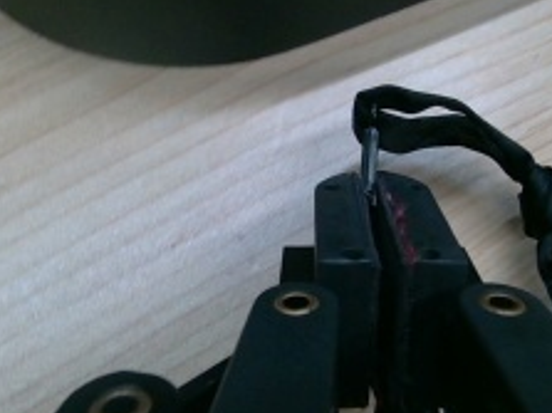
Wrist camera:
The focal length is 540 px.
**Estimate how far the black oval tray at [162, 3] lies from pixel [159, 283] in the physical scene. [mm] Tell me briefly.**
63 millimeters or so.

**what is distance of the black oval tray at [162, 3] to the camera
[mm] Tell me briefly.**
Roughly 122 millimeters from the viewpoint.

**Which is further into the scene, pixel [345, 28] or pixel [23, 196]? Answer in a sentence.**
Pixel [345, 28] is the farther one.

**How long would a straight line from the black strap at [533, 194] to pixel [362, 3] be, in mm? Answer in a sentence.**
The distance is about 72 millimeters.

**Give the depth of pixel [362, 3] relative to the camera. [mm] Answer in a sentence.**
Its depth is about 143 millimeters.

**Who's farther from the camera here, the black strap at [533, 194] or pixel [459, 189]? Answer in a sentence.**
Pixel [459, 189] is further.

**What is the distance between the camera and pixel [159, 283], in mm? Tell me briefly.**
121 millimeters or so.

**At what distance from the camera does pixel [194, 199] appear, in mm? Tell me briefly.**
Looks like 130 millimeters.

